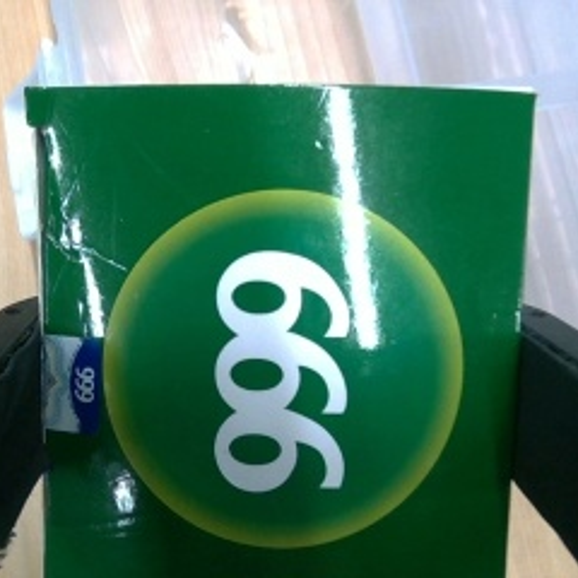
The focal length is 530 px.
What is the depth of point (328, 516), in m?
0.082
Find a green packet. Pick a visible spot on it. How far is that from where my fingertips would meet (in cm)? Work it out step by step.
Where the fingertips would meet: pixel (259, 319), depth ~ 11.2 cm
Green packet: pixel (280, 242), depth ~ 7.8 cm
Forward = object depth - fingertip depth = 7.8 - 11.2 = -3.4 cm
Right of the fingertips ~ 0.0 cm
Down from the fingertips ~ -1.3 cm
Straight-line distance = sqrt(forward**2 + right**2 + down**2) = sqrt((-3.4)**2 + 0.0**2 + (-1.3)**2) = 3.6 cm
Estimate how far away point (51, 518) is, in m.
0.085
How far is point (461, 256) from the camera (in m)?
0.078
